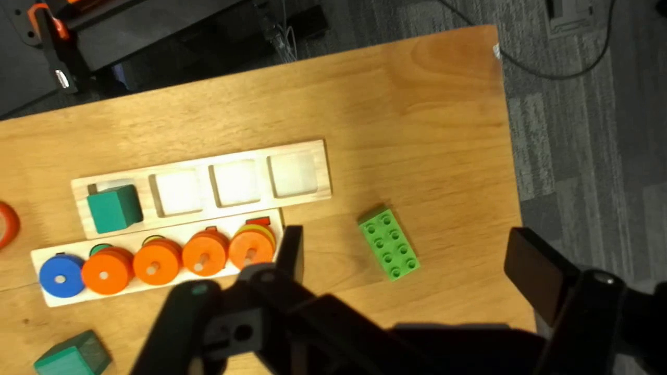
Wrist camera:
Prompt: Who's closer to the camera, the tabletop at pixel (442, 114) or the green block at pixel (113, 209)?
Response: The green block is closer.

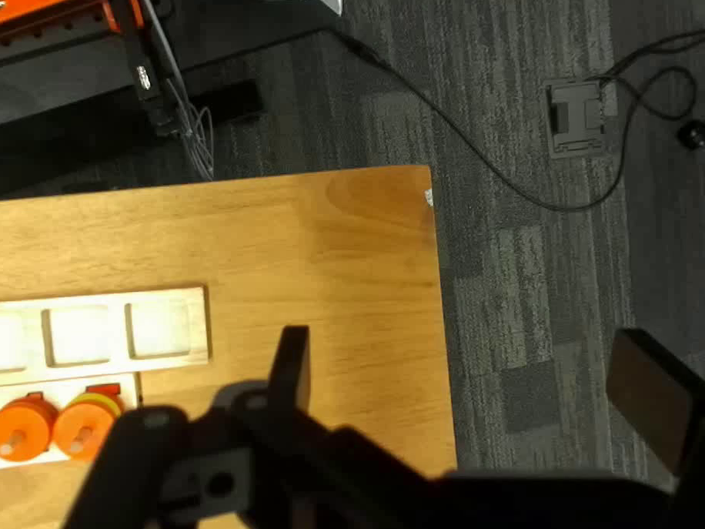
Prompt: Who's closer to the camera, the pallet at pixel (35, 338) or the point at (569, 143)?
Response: The pallet at pixel (35, 338) is closer.

